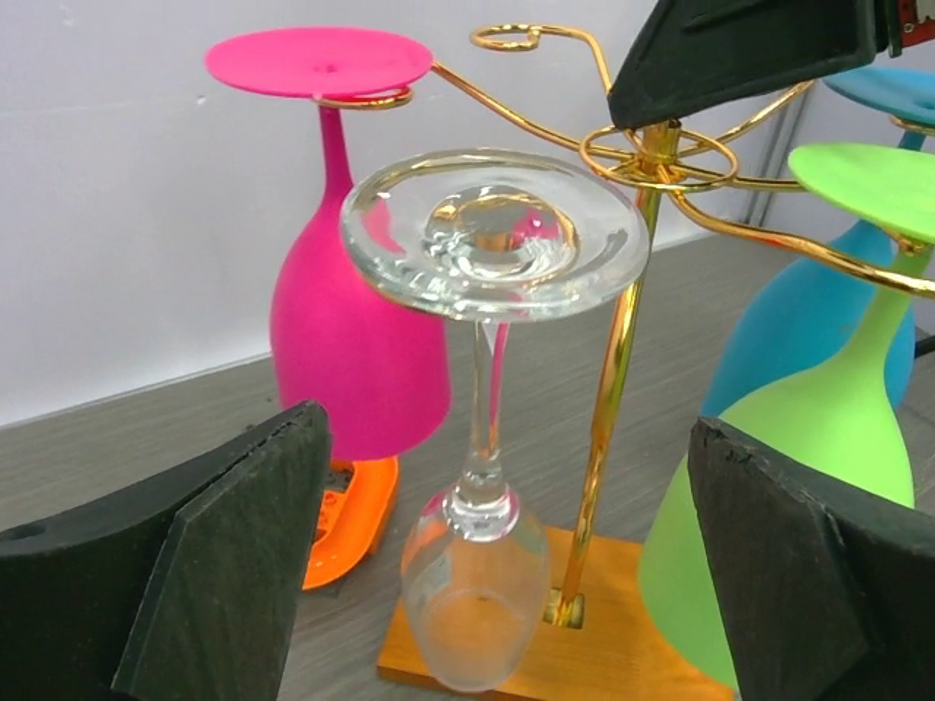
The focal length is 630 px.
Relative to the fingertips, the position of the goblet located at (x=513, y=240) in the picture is higher.
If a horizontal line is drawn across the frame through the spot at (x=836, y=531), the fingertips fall above it.
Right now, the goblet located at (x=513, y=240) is 1.7 inches from the gripper tips.
